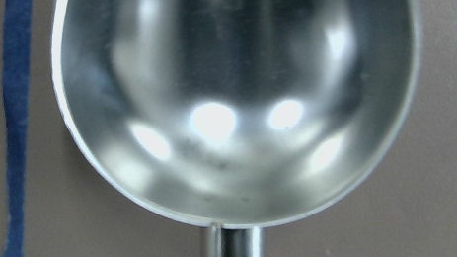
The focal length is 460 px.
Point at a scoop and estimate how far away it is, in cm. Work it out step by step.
Pixel: (234, 43)
Edges: (56, 93), (411, 93)
Size in pixels = 411 − 56 = 355 px
Physical size ≈ 11.3 cm
Depth = focal length × physical size ÷ size in pixels = 460 × 11.3 ÷ 355 = 14.6 cm
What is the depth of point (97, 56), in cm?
13.5
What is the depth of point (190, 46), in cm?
13.7
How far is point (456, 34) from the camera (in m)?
0.17
